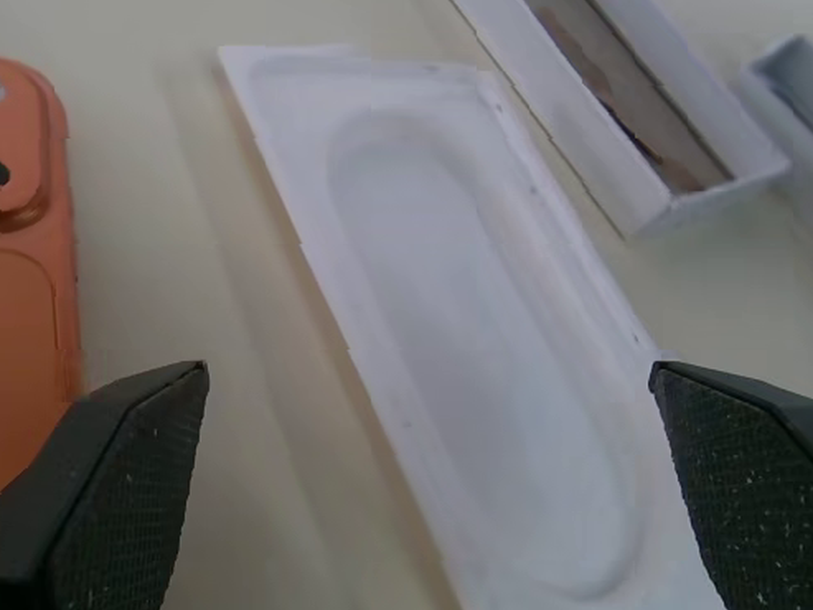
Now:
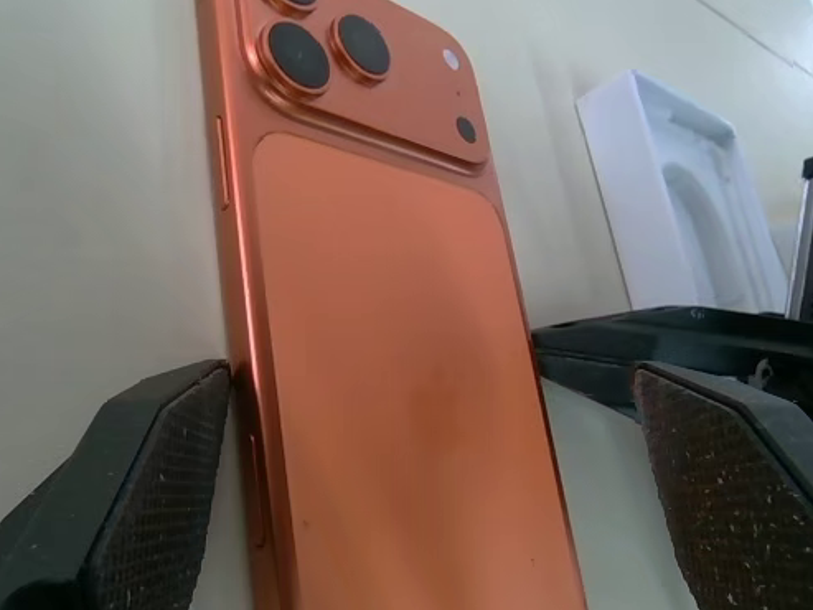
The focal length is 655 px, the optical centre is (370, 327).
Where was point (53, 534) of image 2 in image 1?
on the gripper
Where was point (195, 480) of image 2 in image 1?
on the gripper
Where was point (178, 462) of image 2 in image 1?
on the gripper
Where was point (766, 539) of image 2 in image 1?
on the gripper
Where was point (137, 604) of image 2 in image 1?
on the gripper
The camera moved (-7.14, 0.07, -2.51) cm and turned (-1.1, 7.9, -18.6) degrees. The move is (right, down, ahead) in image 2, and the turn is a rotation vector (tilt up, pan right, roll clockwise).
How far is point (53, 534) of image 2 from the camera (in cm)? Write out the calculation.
Same point in image 1: it moves with the camera, so can't triangulate
Depth by eye ≈ 6.0 cm
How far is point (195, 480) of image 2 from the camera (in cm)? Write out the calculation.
Same point in image 1: it moves with the camera, so can't triangulate
Depth by eye ≈ 8.3 cm
